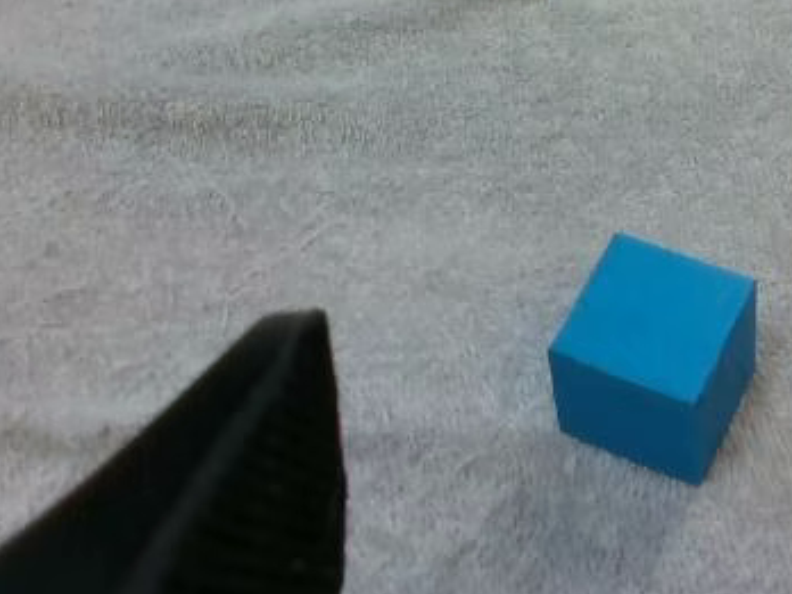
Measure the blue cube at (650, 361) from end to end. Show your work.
Actual size ≈ 5.4 cm
Opposite edges: (613, 454), (692, 258)
Size in pixels = sqrt((692 - 613)^2 + (454 - 258)^2) = 211 px
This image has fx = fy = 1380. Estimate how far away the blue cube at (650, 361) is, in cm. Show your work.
Depth = focal length * actual size / size in pixels = 1380 * 5.4 / 211 = 35.3 cm
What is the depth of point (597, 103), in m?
0.44
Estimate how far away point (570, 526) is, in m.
0.34
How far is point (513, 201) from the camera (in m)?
0.41
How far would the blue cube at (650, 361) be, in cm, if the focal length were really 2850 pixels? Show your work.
Depth = focal length * actual size / size in pixels = 2850 * 5.4 / 211 = 72.9 cm
